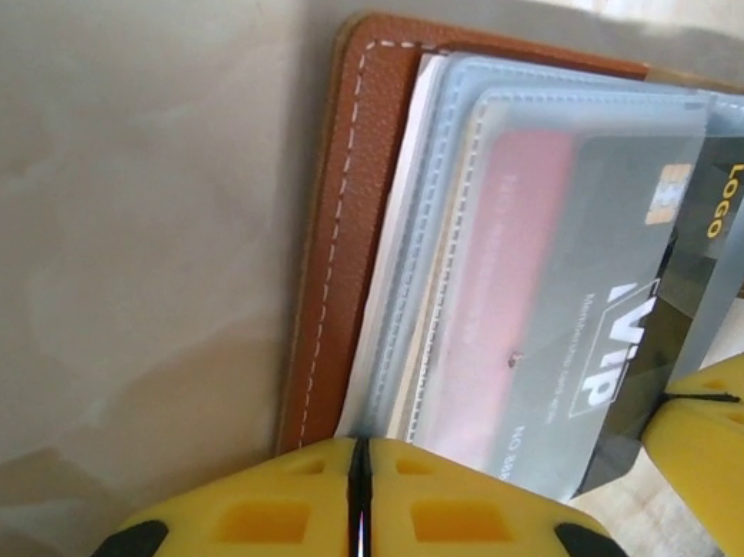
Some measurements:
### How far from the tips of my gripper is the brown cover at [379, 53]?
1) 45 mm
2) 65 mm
2

